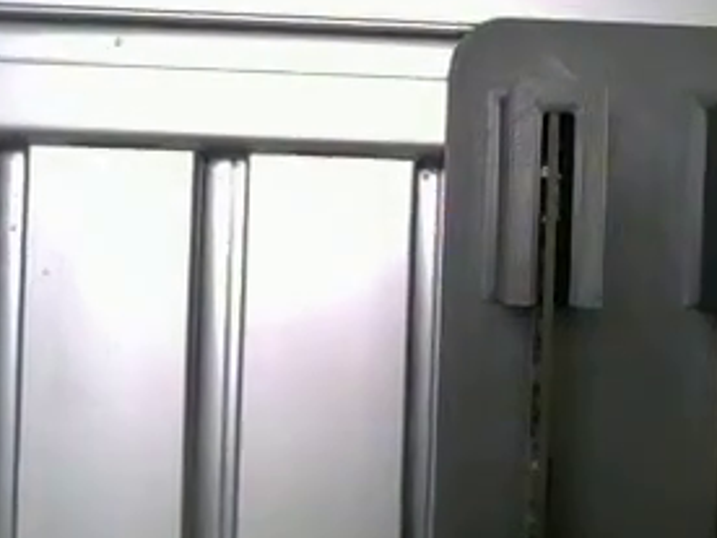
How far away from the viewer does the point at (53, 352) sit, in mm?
191 mm
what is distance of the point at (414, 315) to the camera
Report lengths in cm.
18.9 cm
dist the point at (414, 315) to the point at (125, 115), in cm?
6.4 cm
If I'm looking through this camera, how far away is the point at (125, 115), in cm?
18.9 cm
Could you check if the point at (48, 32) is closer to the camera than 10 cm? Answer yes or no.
No
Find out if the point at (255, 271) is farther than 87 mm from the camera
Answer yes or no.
Yes
